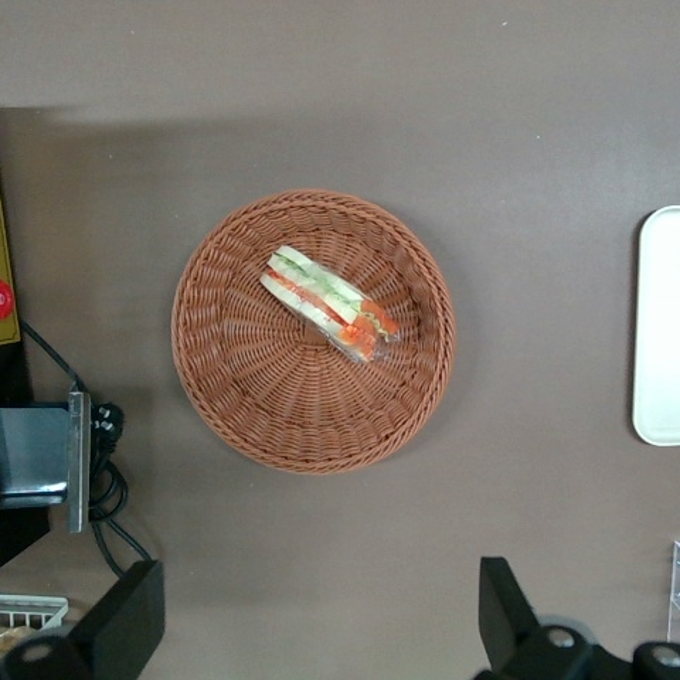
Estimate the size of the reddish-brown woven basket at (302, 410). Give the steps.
Actual span ≈ 28.8 cm
Edges: (213, 231), (414, 432)
Span in pixels = √((414 − 213)² + (432 − 231)²) = 284 px
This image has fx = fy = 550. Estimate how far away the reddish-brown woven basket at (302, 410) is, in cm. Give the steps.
Distance from the camera = focal length × actual span / span in pixels = 550 × 28.8 / 284 = 55.8 cm
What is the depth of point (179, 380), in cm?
62.2
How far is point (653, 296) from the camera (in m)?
0.600
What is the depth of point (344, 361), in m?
0.606
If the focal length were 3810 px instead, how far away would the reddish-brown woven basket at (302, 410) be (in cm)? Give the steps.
Distance from the camera = focal length × actual span / span in pixels = 3810 × 28.8 / 284 = 386.4 cm
